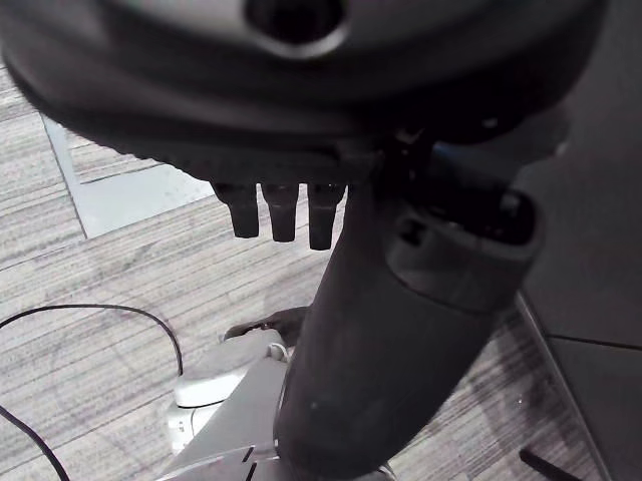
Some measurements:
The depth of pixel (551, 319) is 38.0 cm.
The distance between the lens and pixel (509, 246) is 5.7 cm.
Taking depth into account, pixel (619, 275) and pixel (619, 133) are 13.2 cm apart.
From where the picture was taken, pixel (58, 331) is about 55.5 cm away.
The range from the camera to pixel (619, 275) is 28.0 cm.
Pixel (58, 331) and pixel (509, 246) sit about 73.4 cm from each other.
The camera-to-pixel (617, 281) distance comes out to 28.4 cm.
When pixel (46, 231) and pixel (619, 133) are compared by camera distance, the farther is pixel (46, 231).
